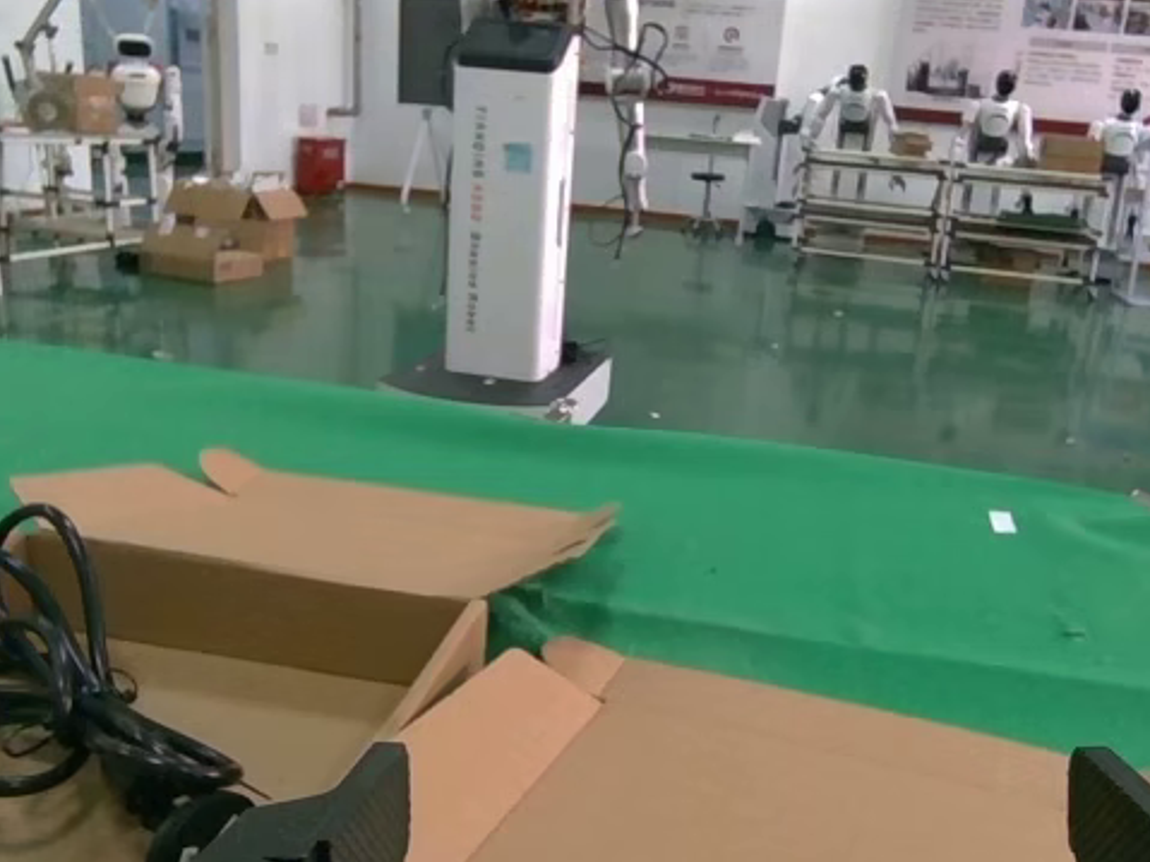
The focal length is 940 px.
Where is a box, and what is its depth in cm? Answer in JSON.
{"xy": [1064, 154], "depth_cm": 580.0}
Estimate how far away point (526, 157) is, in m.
2.496
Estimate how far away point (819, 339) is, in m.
4.459
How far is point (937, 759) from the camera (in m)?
0.420
